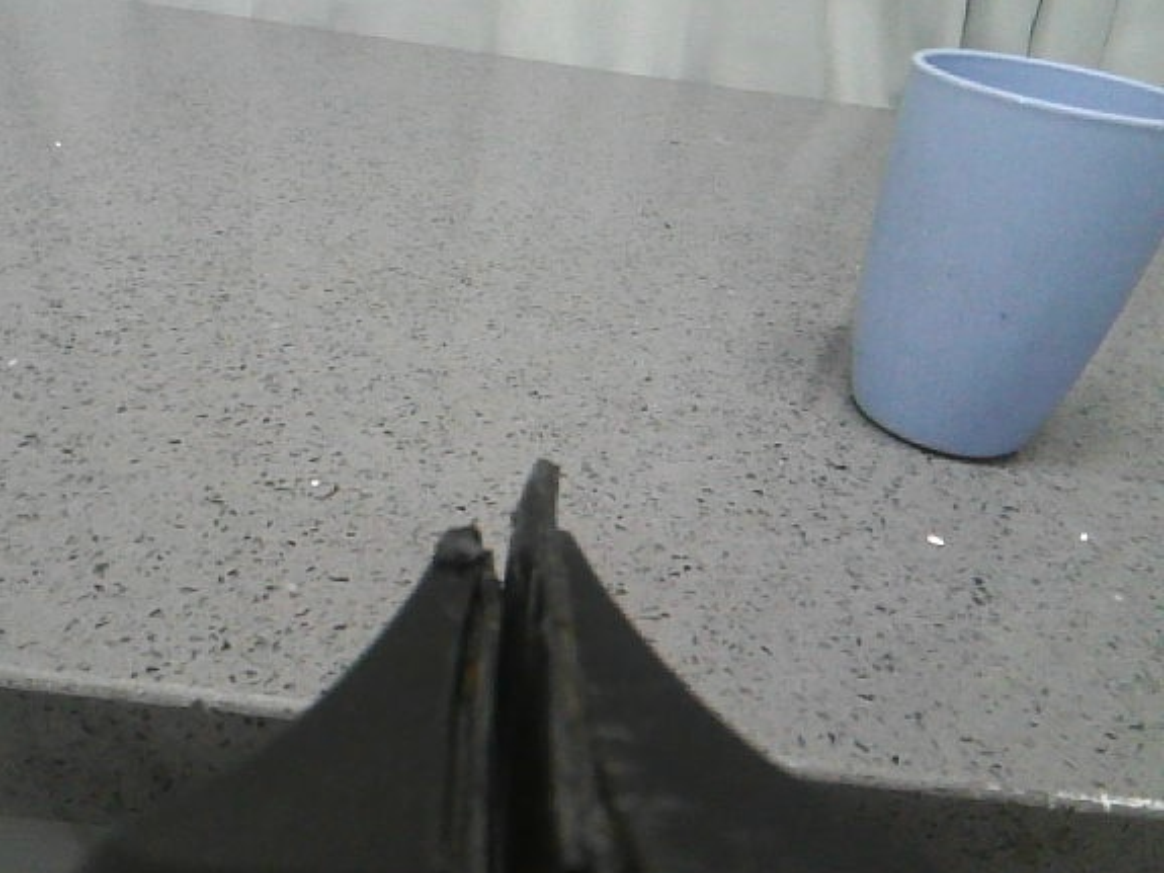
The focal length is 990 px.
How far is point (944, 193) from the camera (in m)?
0.263
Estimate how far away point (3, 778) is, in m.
0.192
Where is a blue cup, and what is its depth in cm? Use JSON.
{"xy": [1007, 246], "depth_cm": 25.9}
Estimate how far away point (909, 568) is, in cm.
24.9
